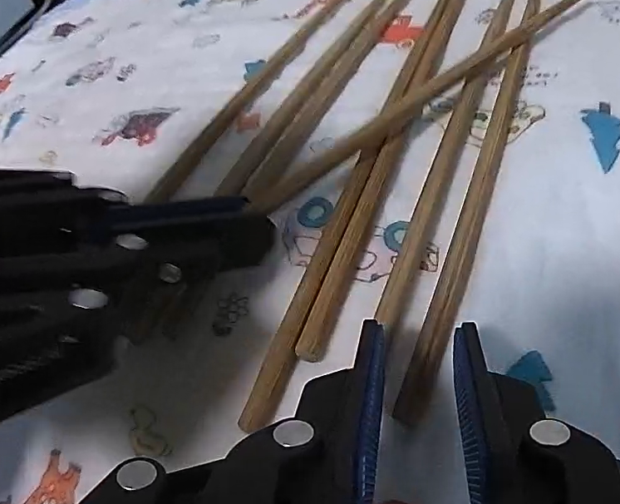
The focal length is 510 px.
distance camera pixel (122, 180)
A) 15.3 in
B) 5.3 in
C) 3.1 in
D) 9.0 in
D) 9.0 in
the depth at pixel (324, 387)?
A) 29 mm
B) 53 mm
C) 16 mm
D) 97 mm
D) 97 mm
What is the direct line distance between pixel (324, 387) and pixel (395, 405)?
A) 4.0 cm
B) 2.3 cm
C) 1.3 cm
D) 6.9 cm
A) 4.0 cm
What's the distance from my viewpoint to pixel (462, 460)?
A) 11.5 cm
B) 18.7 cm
A) 11.5 cm
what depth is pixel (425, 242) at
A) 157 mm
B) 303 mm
A) 157 mm
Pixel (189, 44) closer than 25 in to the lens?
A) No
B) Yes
B) Yes
